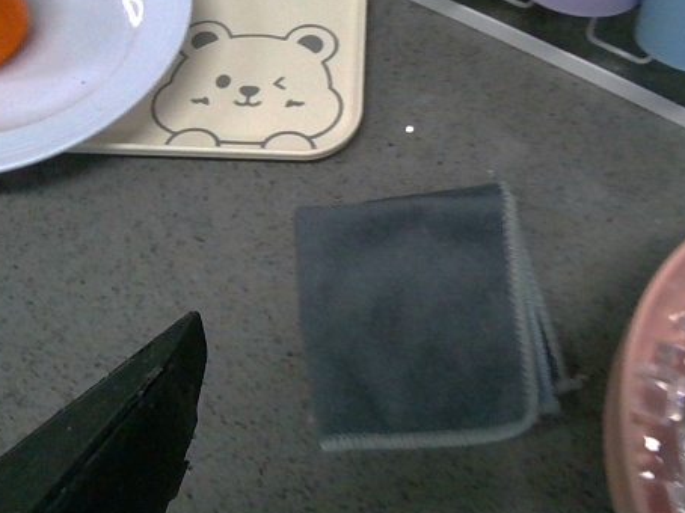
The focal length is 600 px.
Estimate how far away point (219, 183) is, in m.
0.340
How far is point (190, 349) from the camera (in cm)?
9.4
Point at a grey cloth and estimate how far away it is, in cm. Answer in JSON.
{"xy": [435, 350], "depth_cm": 28.9}
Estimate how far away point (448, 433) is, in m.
0.274
